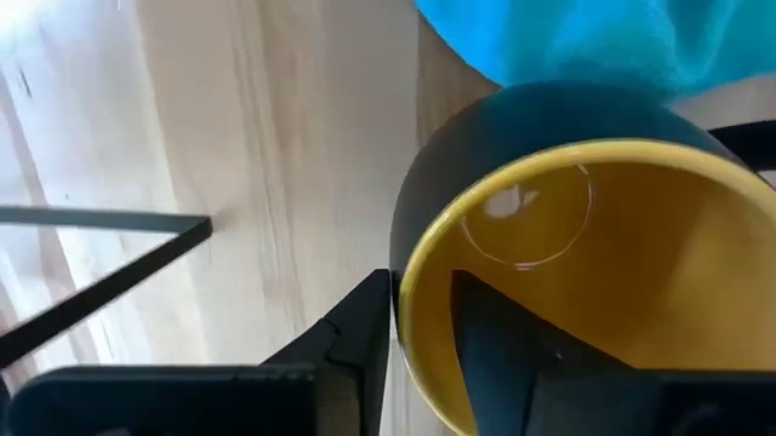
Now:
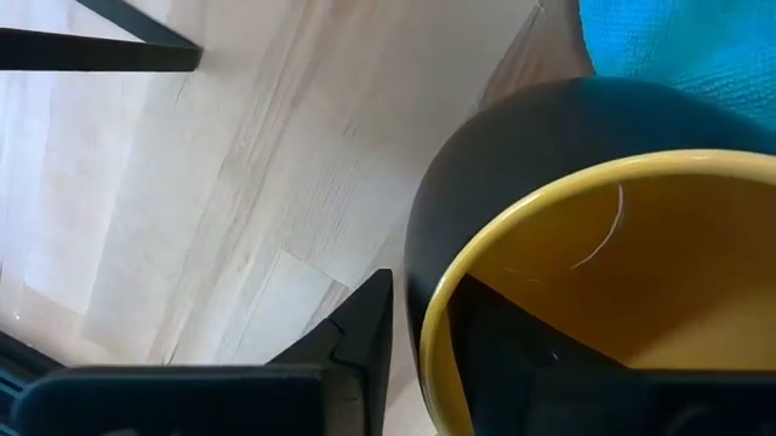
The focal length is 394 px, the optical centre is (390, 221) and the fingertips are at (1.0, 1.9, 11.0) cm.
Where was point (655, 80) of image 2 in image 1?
[537, 78]
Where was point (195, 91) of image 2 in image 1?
[220, 248]
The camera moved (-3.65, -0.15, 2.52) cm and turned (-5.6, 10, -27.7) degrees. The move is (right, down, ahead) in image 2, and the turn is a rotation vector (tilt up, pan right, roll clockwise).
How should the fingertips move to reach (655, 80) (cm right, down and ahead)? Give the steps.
In image 1: (537, 78)
Lens distortion: small
Without the rotation = (537, 78) rotated by (5.6, -10, 27.7) degrees = (524, 112)
Parallax in x = 524 - 655 = -131 px
Pixels from centre = 524 - 390 = 134 px
Depth = (focal length * move right - pixels from centre * move ahead) / parallax = (394 * (-3.65) - 134 * 2.52) / (-131) = (-1438.1 - 337.68) / (-131) = -1775.78 / (-131) = 13.6 cm
Right of the camera: about 9.3 cm
Down from the camera: about -4.9 cm
From the fingertips = (right, down, depth) - fingertips = (9.3, -4.9, 13.6) - (1.0, 1.9, 11.0) = (8.3, -6.8, 2.6) cm
Between the fingers? no
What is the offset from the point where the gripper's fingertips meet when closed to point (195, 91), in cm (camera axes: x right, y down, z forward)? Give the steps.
In image 1: (220, 248)
Lens distortion: small
Without the rotation = (220, 248) rotated by (5.6, -10, 27.7) degrees = (149, 103)
Parallax in x = 149 - 195 = -46 px
Pixels from centre = 149 - 390 = -241 px
Depth = (focal length * move right - pixels from centre * move ahead) / parallax = (394 * (-3.65) - (-241) * 2.52) / (-46) = (-1438.1 - (-607.32)) / (-46) = -830.78 / (-46) = 18.1 cm
Right of the camera = (x - centre x) * depth / focal length = (195 - 390) * 18.1 / 394 = -9.0 cm
Down from the camera = (y - centre y) * depth / focal length = (91 - 221) * 18.1 / 394 = -6.0 cm
From the fingertips = (right, down, depth) - fingertips = (-9.0, -6.0, 18.1) - (1.0, 1.9, 11.0) = (-10.0, -7.9, 7.1) cm
Between the fingers? no
